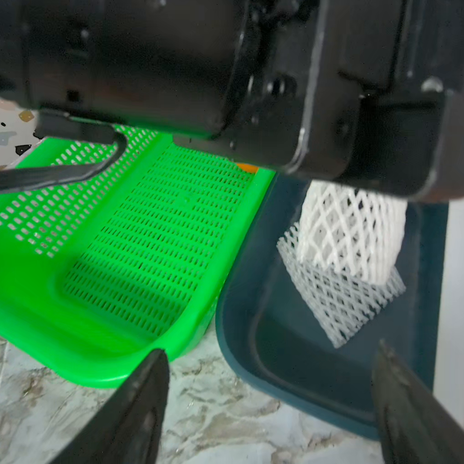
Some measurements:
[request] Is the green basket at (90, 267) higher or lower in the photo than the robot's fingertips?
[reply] Higher.
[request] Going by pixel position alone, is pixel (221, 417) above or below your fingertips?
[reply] Below.
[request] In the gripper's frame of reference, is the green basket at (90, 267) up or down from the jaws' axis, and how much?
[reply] Down: 137 mm.
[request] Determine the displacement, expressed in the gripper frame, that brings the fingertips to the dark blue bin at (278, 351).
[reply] Right: 5 mm / down: 145 mm / forward: 114 mm.
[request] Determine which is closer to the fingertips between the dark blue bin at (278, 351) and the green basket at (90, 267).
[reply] The dark blue bin.
